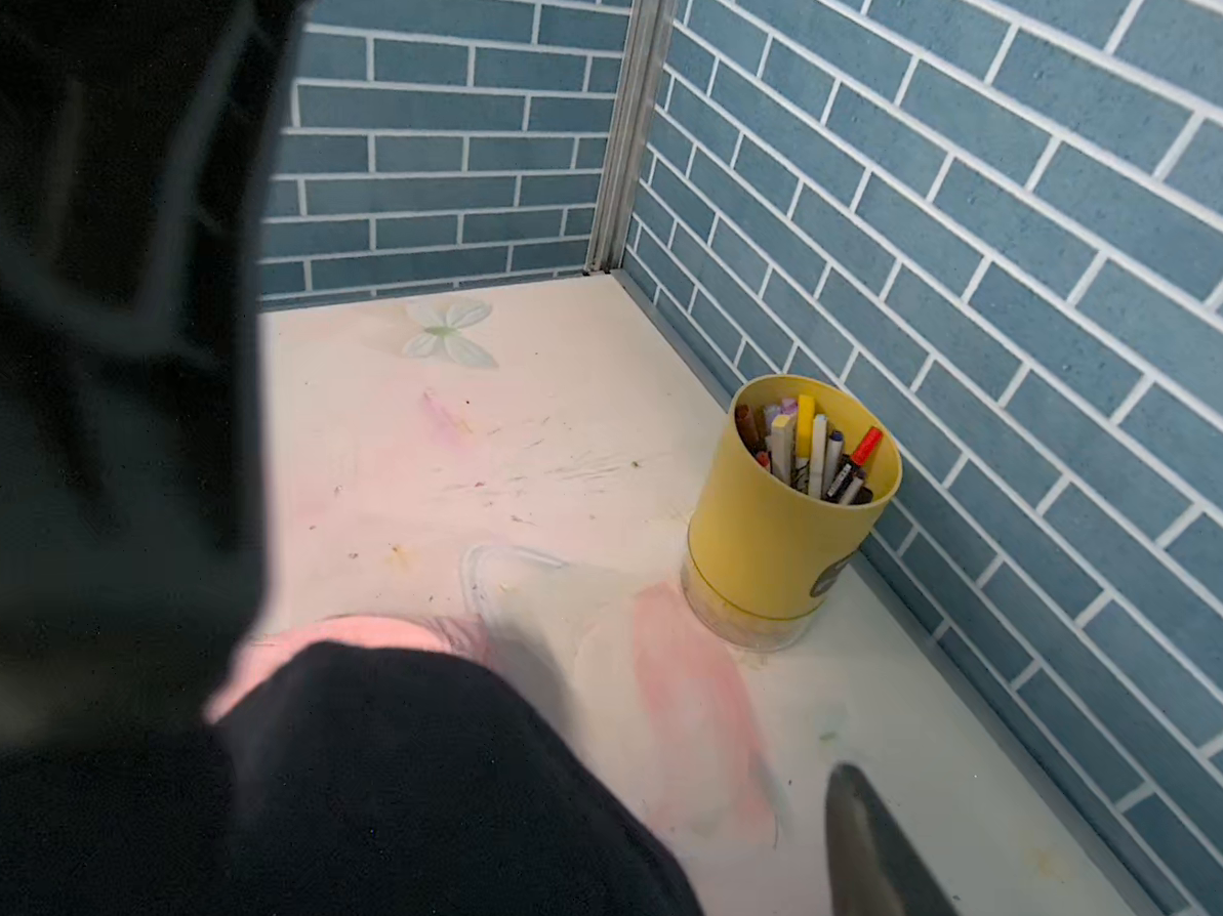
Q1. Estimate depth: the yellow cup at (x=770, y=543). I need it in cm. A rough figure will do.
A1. Approximately 43 cm

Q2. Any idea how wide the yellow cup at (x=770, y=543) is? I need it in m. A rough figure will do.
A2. Approximately 0.10 m

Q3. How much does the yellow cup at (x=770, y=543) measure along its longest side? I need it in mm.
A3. Approximately 181 mm

